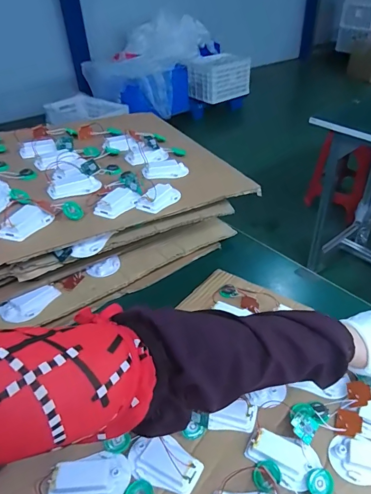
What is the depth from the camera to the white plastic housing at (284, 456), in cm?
40.9
